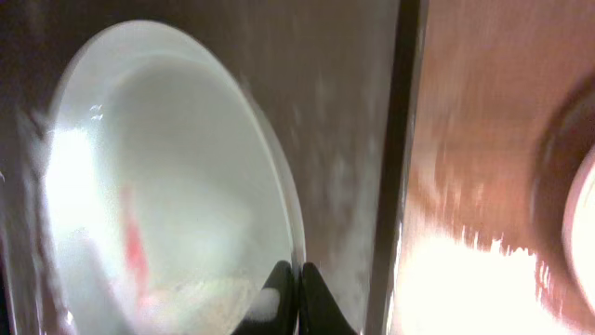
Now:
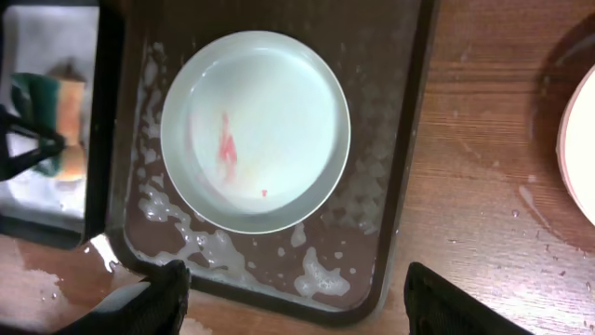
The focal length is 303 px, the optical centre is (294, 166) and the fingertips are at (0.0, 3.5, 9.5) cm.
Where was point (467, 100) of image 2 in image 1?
[457, 172]
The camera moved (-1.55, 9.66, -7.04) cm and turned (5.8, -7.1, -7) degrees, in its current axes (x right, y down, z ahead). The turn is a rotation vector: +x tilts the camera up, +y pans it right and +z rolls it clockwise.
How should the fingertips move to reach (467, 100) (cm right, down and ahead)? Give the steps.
Match in image 1: (457, 172)
Lens distortion: small
With the camera's turn undone = (457, 172) rotated by (-5.8, 7.1, 7) degrees = (507, 229)
Disparity in y = 229 - 100 = 129 px
Pixels from centre = 229 - 166 = 63 px
Depth = (focal length * move down - pixels from centre * move ahead) / disparity = (303 * 9.66 - 63 * (-7.04)) / 129 = (2926.98 - (-443.52)) / 129 = 3370.5 / 129 = 26.1 cm
Right of the camera ≈ 15.0 cm
Down from the camera ≈ -5.8 cm
From the fingertips = (right, down, depth) - fingertips = (15.0, -5.8, 26.1) - (0.0, 3.5, 9.5) = (15.0, -9.3, 16.6) cm
Would the fingertips close on that exact spot? no
